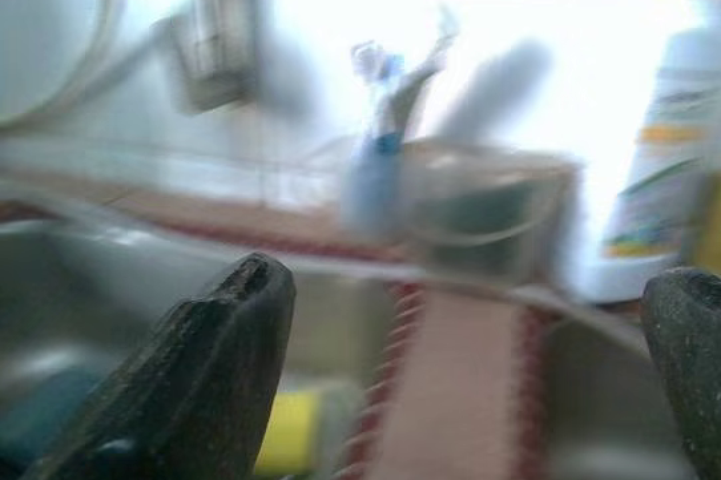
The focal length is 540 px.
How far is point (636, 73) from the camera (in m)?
0.321
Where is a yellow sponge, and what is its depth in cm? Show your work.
Location: (290, 431)
Edges: (282, 475), (292, 393)
Apparent span = √((292 - 282)² + (475 - 393)²) = 83 px
Actual span ≈ 7.0 cm
Depth = focal length · actual span / apparent span = 540 · 7.0 / 83 = 45.5 cm
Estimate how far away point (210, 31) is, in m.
0.419
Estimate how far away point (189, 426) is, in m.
0.060
